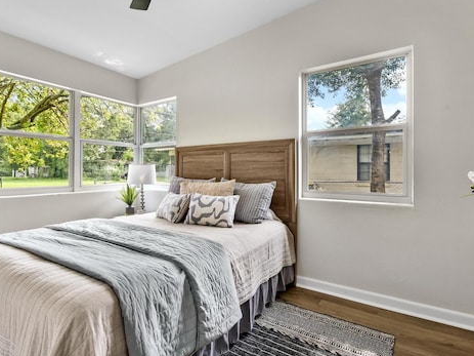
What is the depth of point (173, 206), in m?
2.771
